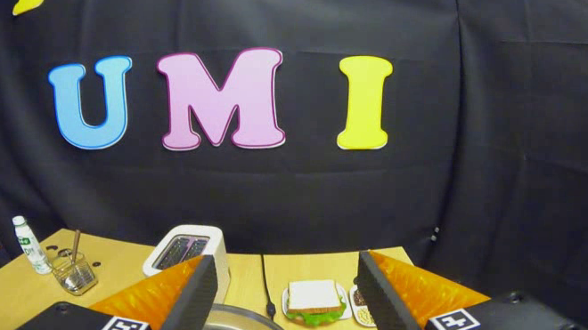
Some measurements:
**Check whether the distance from the camera to point (x=510, y=240) is below 40cm. Reply YES or NO.**
NO.

**Find the distance between point (x=396, y=31) and the camera. Reply in plain English.**
Approximately 81.5cm.

**I'd like the distance from the camera to point (x=85, y=200). Reply in plain English.**
About 81.3cm.

**Tell me if point (x=176, y=117) is beyond 100cm from the camera. Reply YES or NO.**
NO.

**Please estimate how far point (x=396, y=31) lies from point (x=191, y=167). Reply in plain English.**
approx 83.4cm

**Any idea how far point (x=161, y=80) is from point (x=85, y=200)? Reply in plain English.**
It's about 56.1cm.

**what's the real distance point (x=176, y=117) to point (x=406, y=36)
Reply in plain English.**
The distance is about 80.8cm.

**Estimate depth: point (x=406, y=36). Reply in plain English.**
Somewhere near 82.1cm.

